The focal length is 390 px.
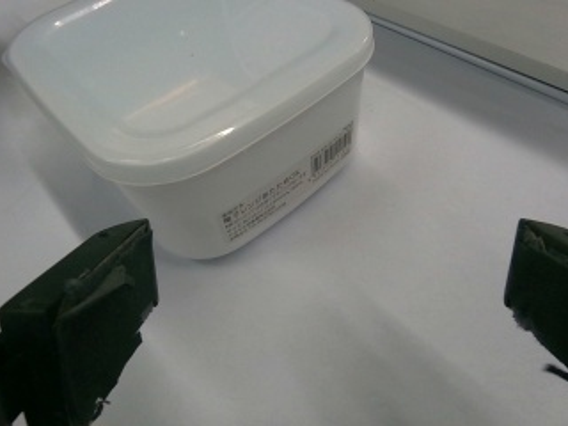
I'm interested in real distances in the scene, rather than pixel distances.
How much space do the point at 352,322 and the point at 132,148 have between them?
0.312 feet

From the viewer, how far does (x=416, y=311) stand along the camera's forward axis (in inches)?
5.57

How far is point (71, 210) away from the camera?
0.187m

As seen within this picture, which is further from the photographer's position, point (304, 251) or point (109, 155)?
point (304, 251)

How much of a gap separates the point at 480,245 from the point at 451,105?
0.089 meters

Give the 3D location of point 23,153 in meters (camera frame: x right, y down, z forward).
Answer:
(-0.143, -0.033, 0.216)

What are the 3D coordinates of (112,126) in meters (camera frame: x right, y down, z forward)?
(-0.051, -0.026, 0.118)

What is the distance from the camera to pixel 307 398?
12.8 centimetres

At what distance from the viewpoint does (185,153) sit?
0.108 m

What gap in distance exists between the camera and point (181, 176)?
11.1cm

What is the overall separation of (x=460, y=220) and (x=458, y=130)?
0.057 metres

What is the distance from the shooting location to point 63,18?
16.0 cm

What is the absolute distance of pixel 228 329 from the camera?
145 millimetres

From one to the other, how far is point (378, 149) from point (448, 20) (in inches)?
4.06

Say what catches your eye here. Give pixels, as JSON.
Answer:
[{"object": "container", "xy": [196, 114]}]

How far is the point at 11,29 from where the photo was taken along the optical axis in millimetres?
303

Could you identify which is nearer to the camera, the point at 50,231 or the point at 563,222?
the point at 563,222

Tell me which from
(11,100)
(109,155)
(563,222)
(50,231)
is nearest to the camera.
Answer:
(109,155)
